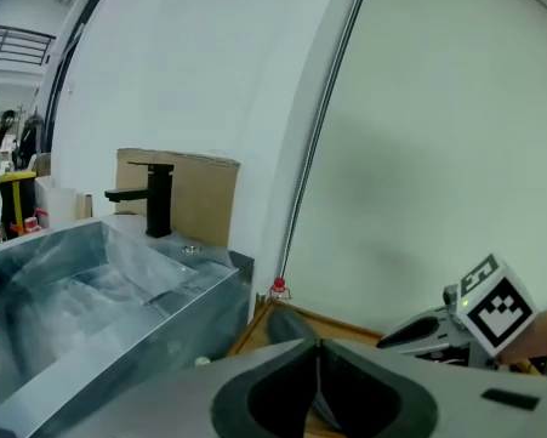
Q: Depth ordering question: the surface at column 216, row 211 in front of the surface at column 288, row 115 relative to the camera?
A: no
Q: Depth ordering question: the surface at column 335, row 346 in front of the surface at column 289, row 118 relative to the camera?
A: yes
Q: What depth does the camera see the surface at column 450, row 220 at in centimetres?
A: The image puts the surface at column 450, row 220 at a depth of 40.1 cm.
Q: what is distance of the surface at column 433, row 195 to the camera
Measure in centimetres.
A: The distance from the camera to the surface at column 433, row 195 is 41.8 cm.
Q: What's the distance from my viewpoint to the surface at column 366, row 227 in centimetres?
A: The camera is separated from the surface at column 366, row 227 by 50.2 cm.
